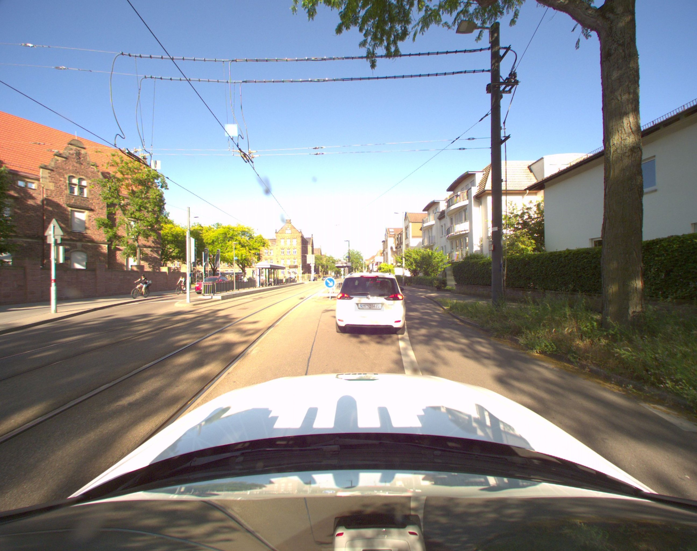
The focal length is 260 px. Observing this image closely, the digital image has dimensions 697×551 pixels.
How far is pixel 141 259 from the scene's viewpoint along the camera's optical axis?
32.8 metres

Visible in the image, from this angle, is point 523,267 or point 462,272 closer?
point 523,267

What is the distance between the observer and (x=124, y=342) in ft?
21.3

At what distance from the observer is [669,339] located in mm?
3517

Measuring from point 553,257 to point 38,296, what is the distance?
27.3 meters

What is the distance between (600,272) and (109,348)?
10.3m

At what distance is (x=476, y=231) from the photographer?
24.7m

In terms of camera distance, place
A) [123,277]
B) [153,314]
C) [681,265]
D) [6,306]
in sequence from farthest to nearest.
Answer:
[123,277], [6,306], [153,314], [681,265]

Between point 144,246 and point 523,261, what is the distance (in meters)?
44.9

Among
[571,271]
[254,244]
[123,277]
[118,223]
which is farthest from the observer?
[254,244]

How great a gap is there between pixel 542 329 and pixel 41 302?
82.4ft

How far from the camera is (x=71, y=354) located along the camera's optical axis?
5.56m

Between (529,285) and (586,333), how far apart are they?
7.90 m

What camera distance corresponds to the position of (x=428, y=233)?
38.1 meters

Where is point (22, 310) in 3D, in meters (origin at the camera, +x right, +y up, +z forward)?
(-15.43, -1.69, 12.17)

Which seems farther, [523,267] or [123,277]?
[123,277]

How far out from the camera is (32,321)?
364 inches

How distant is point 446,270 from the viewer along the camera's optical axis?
33.1 m

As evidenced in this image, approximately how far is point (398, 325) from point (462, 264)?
43.1 feet

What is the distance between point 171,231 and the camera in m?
54.9

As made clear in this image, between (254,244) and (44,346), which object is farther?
(254,244)

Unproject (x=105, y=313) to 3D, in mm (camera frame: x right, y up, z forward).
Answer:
(-11490, -1802, 12059)

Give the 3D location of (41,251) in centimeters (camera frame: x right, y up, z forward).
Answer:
(-3403, 236, 2850)
